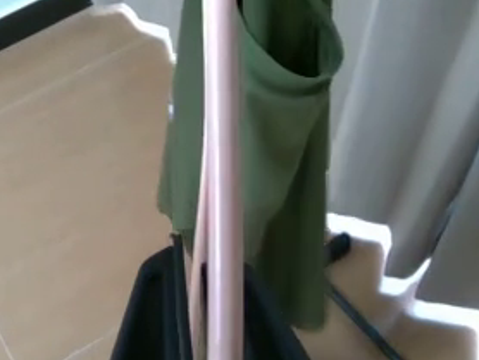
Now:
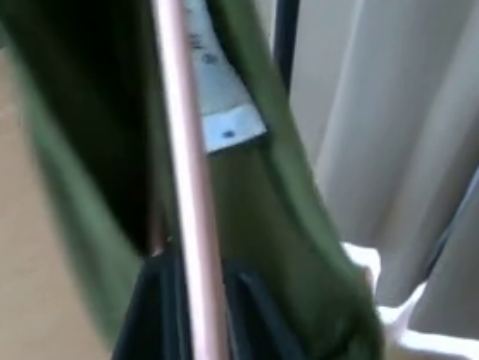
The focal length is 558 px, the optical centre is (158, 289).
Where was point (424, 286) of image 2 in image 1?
[431, 259]
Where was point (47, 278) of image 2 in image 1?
[75, 246]
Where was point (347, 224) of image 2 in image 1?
[362, 201]
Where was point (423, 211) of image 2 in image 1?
[432, 182]
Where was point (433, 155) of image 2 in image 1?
[443, 128]
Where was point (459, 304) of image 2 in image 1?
[464, 274]
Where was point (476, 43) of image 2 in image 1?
out of view
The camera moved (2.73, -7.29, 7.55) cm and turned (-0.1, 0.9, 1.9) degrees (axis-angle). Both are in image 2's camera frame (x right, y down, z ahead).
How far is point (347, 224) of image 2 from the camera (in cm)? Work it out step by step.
Match in image 1: (362, 201)
Lens distortion: small
Without the rotation = (362, 201) rotated by (0.1, -0.9, -1.9) degrees = (349, 194)
Disparity in y = 194 - 224 = -30 px
Pixels from centre = 194 - 289 = -95 px
Depth = (focal length * move down - pixels from centre * move ahead) / disparity = (558 * (-7.29) - (-95) * 7.55) / (-30) = (-4067.82 - (-717.25)) / (-30) = -3350.57 / (-30) = 111.7 cm
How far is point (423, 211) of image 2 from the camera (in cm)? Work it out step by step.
Match in image 1: (432, 182)
Lens distortion: small
Without the rotation = (432, 182) rotated by (0.1, -0.9, -1.9) degrees = (418, 173)
Disparity in y = 173 - 211 = -38 px
Pixels from centre = 173 - 289 = -116 px
Depth = (focal length * move down - pixels from centre * move ahead) / disparity = (558 * (-7.29) - (-116) * 7.55) / (-38) = (-4067.82 - (-875.8)) / (-38) = -3192.02 / (-38) = 84.0 cm
